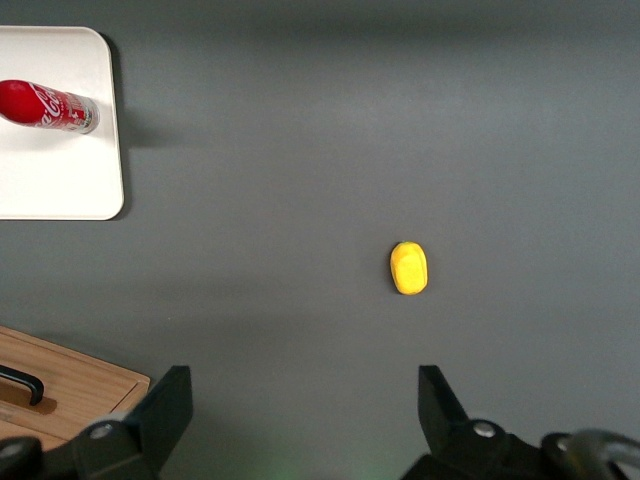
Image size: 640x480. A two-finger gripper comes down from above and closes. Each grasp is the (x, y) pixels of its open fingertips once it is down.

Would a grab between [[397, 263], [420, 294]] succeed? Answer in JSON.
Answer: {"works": false, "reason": "finger_hits_object"}

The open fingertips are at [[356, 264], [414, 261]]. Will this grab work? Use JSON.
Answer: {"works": false, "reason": "finger_hits_object"}

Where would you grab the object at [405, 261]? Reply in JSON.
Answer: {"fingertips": [[383, 269], [429, 262]]}

